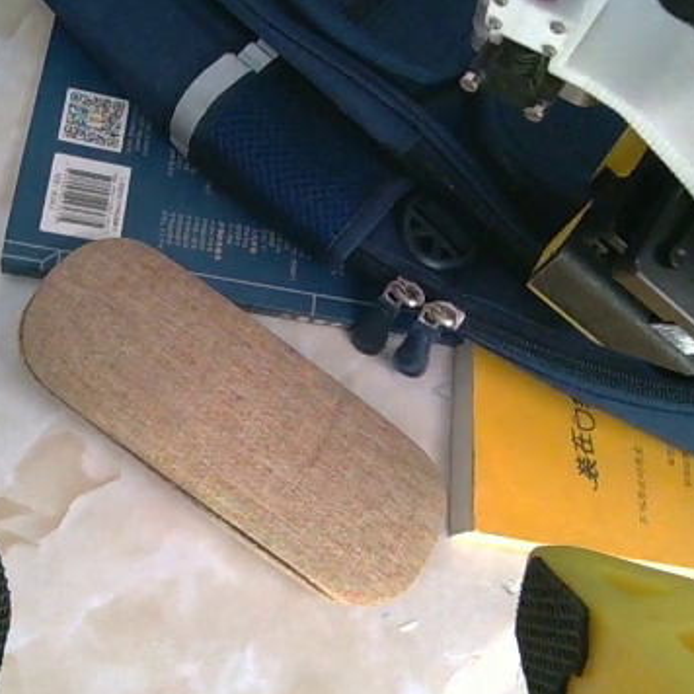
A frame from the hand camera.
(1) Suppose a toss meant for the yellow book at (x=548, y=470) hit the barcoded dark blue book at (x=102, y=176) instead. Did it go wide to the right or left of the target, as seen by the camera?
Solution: left
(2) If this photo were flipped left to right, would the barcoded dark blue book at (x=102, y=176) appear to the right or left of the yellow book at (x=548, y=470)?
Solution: right
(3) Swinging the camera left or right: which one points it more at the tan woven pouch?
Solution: left
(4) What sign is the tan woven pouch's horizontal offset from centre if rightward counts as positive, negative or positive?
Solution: negative
